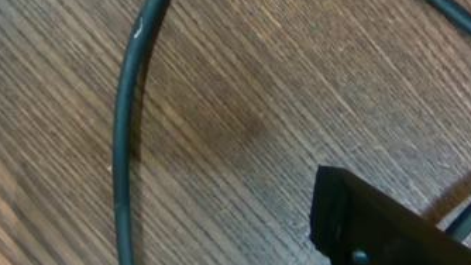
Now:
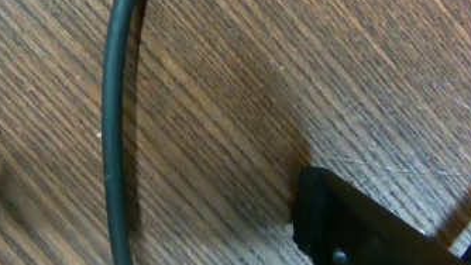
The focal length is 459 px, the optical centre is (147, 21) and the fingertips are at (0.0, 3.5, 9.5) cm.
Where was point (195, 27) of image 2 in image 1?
[189, 80]
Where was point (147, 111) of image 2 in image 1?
[149, 149]
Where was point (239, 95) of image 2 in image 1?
[225, 136]
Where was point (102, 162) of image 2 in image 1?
[111, 190]
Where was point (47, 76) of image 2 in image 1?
[66, 119]
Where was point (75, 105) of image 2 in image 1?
[89, 143]
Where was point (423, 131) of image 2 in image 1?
[379, 167]
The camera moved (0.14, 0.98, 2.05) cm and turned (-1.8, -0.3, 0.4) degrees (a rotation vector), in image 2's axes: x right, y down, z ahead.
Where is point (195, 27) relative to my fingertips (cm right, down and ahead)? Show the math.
In image 1: (189, 80)
Lens distortion: small
Corrected for the turn = (189, 80) rotated by (1.8, 0.3, -0.4) degrees = (192, 65)
Shift in y = 65 − 27 = 38 px
Pixels from centre = 65 − 21 = 44 px
Depth = (focal length × move down − pixels from centre × move ahead) ÷ shift = (459 × 0.98 − 44 × 2.05) ÷ 38 = (449.82 − 90.2) ÷ 38 = 359.62 ÷ 38 = 9.5 cm
Right of the camera = (x − centre x) × depth ÷ focal length = (195 − 147) × 9.5 ÷ 459 = 1.0 cm
Down from the camera = (y − centre y) × depth ÷ focal length = (27 − 21) × 9.5 ÷ 459 = 0.1 cm
From the fingertips = (right, down, depth) − fingertips = (1.0, 0.1, 9.5) − (0.0, 3.5, 9.5) = (1.0, -3.4, 0.0) cm
Between the fingers? no
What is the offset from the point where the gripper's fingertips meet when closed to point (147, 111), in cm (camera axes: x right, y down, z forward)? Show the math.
In image 1: (149, 149)
Lens distortion: small
Corrected for the turn = (149, 149) rotated by (1.8, 0.3, -0.4) degrees = (152, 134)
Shift in y = 134 − 111 = 23 px
Pixels from centre = 134 − 21 = 113 px
Depth = (focal length × move down − pixels from centre × move ahead) ÷ shift = (459 × 0.98 − 113 × 2.05) ÷ 23 = (449.82 − 231.65) ÷ 23 = 218.17 ÷ 23 = 9.5 cm
Right of the camera = (x − centre x) × depth ÷ focal length = (147 − 147) × 9.5 ÷ 459 = 0.0 cm
Down from the camera = (y − centre y) × depth ÷ focal length = (111 − 21) × 9.5 ÷ 459 = 1.9 cm
From the fingertips = (right, down, depth) − fingertips = (0.0, 1.9, 9.5) − (0.0, 3.5, 9.5) = (0.0, -1.6, 0.0) cm
Between the fingers? maybe
